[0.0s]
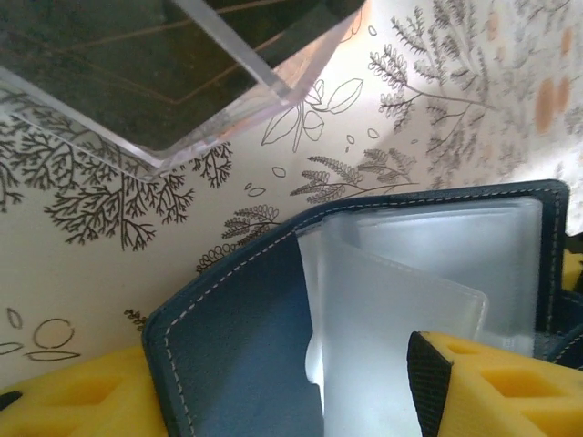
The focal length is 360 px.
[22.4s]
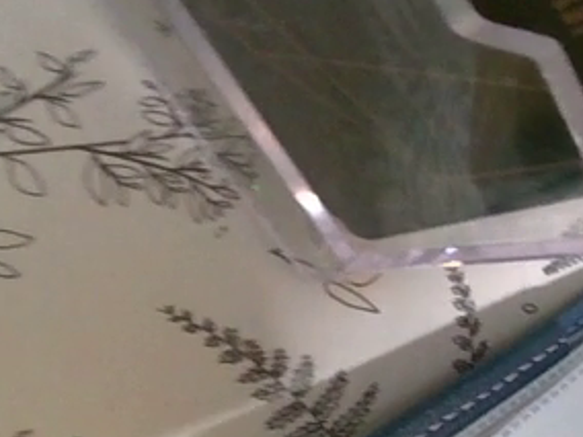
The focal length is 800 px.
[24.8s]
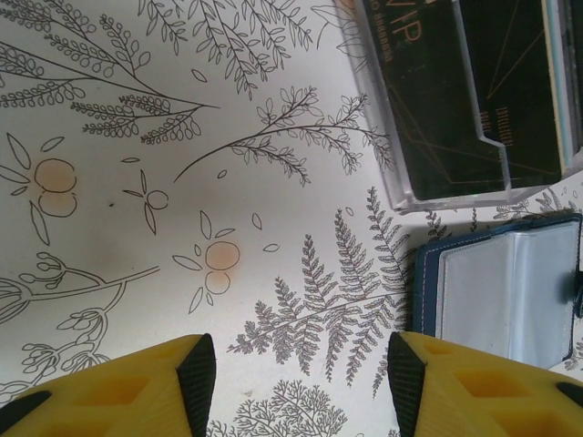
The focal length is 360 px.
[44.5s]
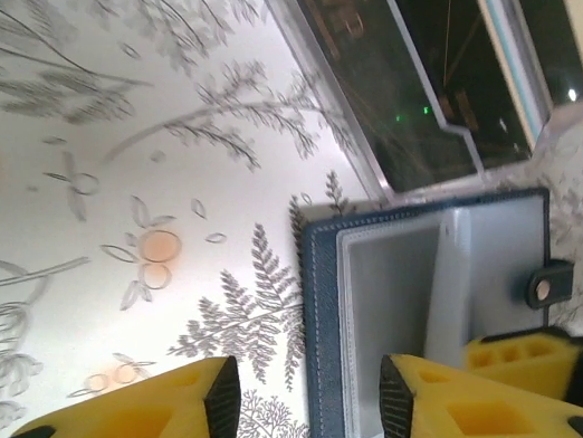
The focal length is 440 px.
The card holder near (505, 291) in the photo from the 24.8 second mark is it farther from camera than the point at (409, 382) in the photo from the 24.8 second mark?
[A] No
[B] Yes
B

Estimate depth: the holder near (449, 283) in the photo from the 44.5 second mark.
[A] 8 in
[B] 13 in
A

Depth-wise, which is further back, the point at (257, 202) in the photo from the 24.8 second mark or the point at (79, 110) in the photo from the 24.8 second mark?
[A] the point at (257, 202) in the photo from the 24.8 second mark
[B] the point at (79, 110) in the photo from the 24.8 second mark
A

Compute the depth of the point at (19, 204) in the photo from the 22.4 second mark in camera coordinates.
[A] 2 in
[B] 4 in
B

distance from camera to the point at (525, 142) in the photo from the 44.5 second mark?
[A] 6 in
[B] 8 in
A

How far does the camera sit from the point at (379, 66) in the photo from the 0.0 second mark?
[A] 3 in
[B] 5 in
B

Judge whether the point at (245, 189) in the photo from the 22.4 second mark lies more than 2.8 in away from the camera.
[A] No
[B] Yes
B

